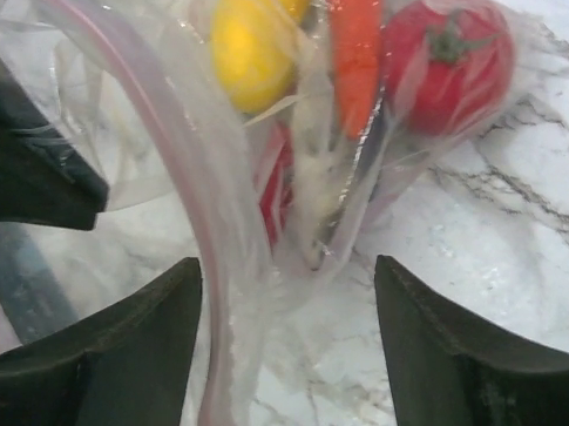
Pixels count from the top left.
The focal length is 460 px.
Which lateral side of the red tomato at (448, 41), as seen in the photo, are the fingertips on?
left
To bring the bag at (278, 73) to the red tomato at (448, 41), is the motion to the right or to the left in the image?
right
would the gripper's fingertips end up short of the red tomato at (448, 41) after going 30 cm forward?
no
